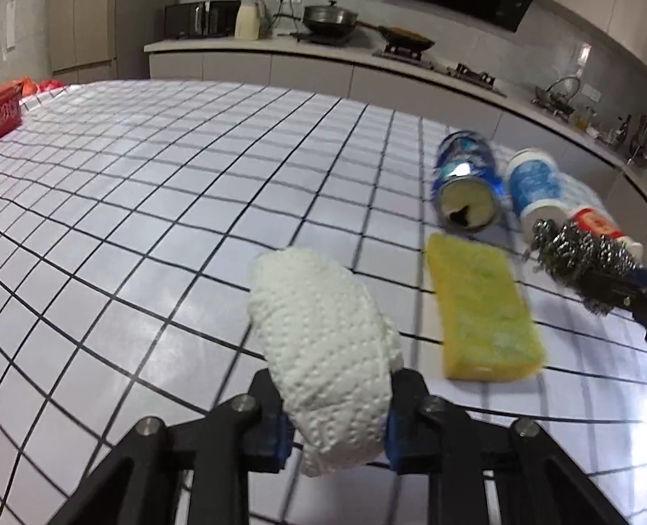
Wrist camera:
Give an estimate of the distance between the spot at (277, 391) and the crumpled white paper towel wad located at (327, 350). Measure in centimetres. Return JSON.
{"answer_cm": 2}
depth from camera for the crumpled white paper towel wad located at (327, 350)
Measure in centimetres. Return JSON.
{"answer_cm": 8}
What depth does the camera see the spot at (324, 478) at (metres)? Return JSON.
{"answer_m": 0.11}
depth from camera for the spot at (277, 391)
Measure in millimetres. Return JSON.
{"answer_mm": 81}
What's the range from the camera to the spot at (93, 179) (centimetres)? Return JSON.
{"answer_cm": 25}
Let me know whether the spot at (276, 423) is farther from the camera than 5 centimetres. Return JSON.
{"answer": true}
